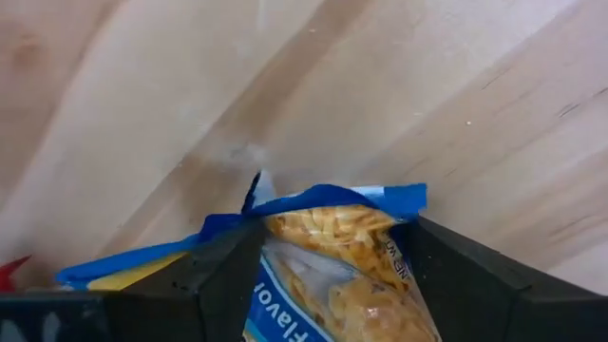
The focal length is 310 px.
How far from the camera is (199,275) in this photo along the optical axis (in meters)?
0.063

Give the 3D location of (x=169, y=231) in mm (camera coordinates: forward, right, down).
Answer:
(132, -59, 25)

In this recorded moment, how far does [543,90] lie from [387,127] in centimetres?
4.6

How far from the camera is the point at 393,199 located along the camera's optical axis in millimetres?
98

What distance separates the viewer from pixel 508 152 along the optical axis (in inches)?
3.90

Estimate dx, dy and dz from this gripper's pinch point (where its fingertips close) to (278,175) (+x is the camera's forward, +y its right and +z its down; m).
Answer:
(0.004, -0.020, -0.019)

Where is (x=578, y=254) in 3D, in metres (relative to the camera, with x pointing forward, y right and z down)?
(0.114, 0.101, 0.030)

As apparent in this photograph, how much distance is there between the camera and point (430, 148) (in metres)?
0.102

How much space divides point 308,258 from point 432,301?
0.123ft

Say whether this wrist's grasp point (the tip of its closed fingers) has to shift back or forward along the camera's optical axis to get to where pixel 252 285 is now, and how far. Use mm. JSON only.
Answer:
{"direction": "back", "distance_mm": 19}

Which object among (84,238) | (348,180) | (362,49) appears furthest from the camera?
(84,238)

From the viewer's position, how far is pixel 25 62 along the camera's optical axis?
0.104 meters

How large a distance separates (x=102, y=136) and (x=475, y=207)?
0.459 feet

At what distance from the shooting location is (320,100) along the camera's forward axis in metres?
0.099

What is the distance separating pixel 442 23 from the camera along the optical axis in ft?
0.278

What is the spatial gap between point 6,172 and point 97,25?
8.3 cm

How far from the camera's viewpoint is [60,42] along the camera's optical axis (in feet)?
0.327

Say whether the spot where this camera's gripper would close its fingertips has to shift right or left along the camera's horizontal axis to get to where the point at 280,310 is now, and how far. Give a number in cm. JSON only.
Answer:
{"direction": "left", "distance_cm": 1.8}

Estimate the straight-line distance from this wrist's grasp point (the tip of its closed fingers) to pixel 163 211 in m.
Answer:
0.072

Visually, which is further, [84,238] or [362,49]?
[84,238]

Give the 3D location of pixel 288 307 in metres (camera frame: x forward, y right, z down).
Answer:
(0.096, -0.006, 0.042)

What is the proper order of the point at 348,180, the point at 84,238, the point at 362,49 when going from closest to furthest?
the point at 362,49 → the point at 348,180 → the point at 84,238

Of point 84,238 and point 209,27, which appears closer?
point 209,27

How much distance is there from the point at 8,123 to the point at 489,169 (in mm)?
177

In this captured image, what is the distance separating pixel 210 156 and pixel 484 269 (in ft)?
0.300

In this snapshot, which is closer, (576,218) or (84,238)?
(576,218)

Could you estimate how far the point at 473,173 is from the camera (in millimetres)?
104
